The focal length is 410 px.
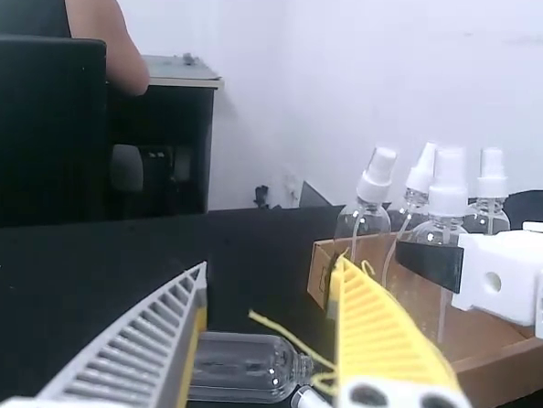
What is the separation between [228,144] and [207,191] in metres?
0.223

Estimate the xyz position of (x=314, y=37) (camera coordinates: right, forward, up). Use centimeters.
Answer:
(13.1, 128.7, 51.4)

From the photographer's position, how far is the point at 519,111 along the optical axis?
0.724m

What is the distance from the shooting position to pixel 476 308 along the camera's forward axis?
0.695 feet

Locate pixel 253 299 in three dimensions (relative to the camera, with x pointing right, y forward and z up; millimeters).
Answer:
(-16, 370, -85)

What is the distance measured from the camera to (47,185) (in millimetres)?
701

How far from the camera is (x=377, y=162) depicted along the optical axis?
299 millimetres

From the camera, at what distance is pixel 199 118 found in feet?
5.306

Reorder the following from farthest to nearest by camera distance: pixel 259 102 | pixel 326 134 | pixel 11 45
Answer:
pixel 259 102 > pixel 326 134 > pixel 11 45

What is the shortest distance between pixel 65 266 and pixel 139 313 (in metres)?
0.328

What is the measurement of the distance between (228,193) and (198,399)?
1.541m

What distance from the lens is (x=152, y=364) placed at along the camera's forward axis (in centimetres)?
8.8

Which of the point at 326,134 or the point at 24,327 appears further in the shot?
the point at 326,134

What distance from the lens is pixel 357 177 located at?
3.801ft

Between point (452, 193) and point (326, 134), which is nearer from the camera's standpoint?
point (452, 193)

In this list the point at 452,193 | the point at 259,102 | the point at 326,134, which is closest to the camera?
the point at 452,193

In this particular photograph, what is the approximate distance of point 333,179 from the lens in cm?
127.8

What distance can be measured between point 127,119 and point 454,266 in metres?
1.541

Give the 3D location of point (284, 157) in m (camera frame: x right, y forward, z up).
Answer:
(0.050, 1.576, 0.175)

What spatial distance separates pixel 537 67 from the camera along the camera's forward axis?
2.264 feet

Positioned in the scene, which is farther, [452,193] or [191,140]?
[191,140]

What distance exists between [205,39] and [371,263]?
1473 mm

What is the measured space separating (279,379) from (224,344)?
1.60 inches
